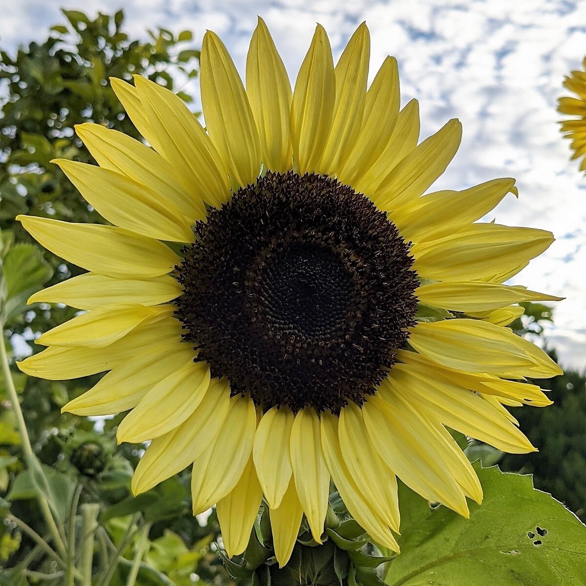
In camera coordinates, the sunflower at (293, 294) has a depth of 11.3 inches.
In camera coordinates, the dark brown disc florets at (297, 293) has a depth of 11.3 inches.
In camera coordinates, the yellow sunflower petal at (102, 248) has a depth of 10.0 inches.
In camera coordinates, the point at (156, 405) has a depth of 9.9 inches.
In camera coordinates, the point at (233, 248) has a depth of 10.7 inches.
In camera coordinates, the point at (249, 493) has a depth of 9.9 inches.
